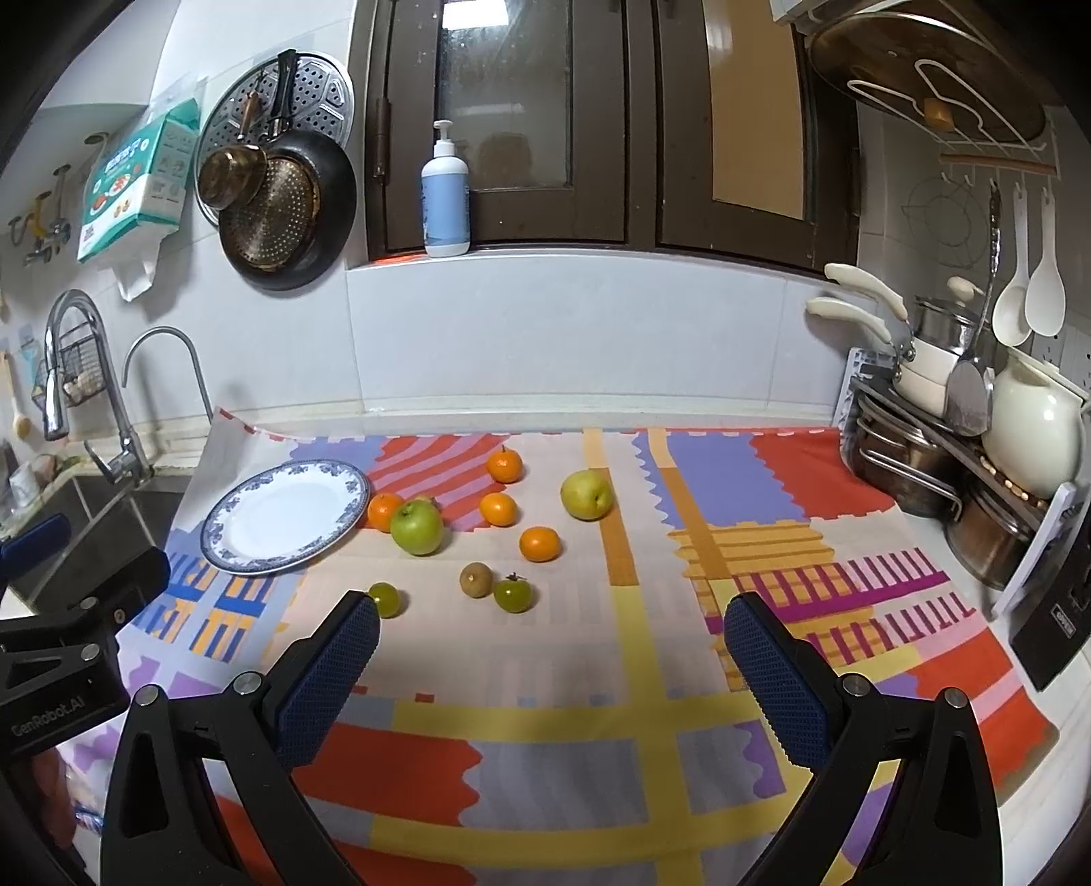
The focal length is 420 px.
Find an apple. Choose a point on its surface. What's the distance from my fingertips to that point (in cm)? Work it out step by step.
Where the fingertips would meet: pixel (555, 584), depth: about 12.9 cm
Apple: pixel (416, 527), depth: about 35.1 cm
Forward = object depth - fingertip depth = 35.1 - 12.9 = 22.2 cm
Right of the fingertips: about -11.8 cm
Down from the fingertips: about 1.4 cm
Total distance = sqrt(forward^2 + right^2 + down^2) = sqrt(22.2^2 + (-11.8)^2 + 1.4^2) = 25.2 cm
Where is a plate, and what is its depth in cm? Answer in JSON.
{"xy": [226, 539], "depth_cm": 35.9}
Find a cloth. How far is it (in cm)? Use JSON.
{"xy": [546, 737], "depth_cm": 22.4}
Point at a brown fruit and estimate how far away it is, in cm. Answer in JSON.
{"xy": [476, 580], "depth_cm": 32.1}
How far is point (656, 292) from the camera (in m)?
0.484
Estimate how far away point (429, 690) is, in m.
0.251
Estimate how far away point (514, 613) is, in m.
0.315
